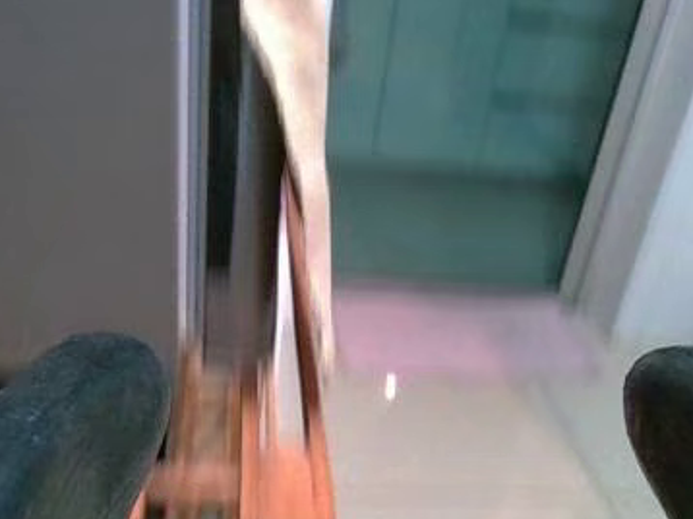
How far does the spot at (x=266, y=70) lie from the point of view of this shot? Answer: I'd estimate 0.297 m.
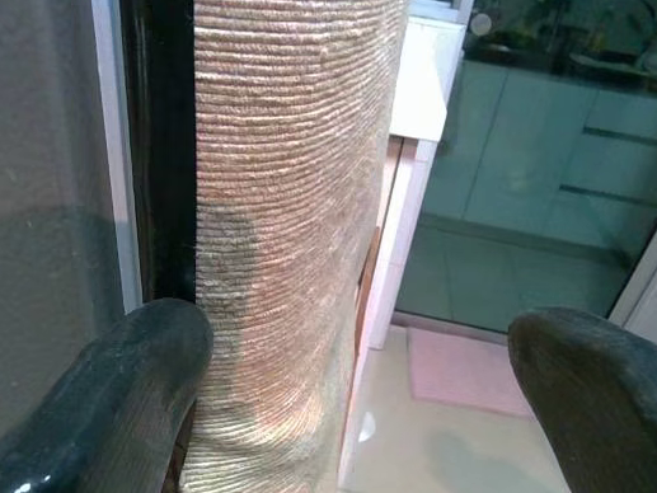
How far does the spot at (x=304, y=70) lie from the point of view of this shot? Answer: I'd estimate 0.099 m.
